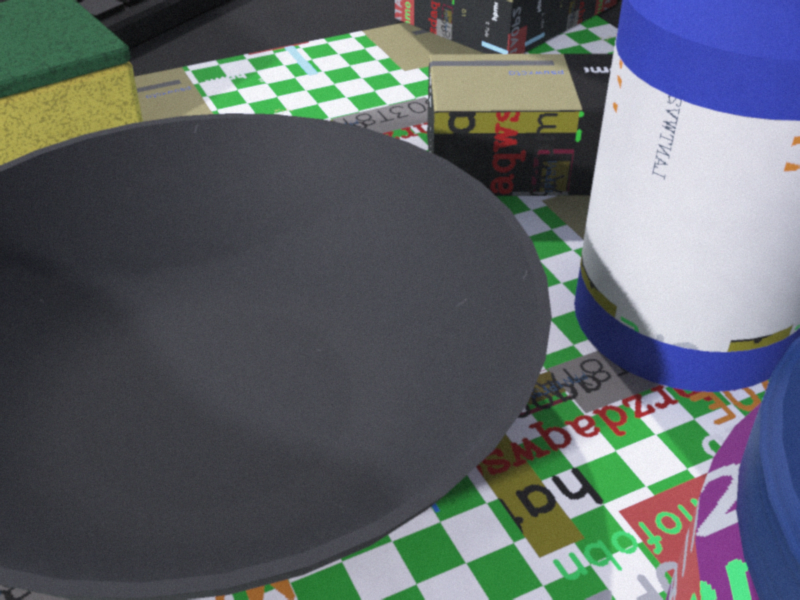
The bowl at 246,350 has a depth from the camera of 10.3 in.
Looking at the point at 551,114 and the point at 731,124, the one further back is the point at 551,114.
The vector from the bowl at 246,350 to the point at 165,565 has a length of 3.0 in.
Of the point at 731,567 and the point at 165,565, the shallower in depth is the point at 731,567.
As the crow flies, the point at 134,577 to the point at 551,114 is 7.6 in.
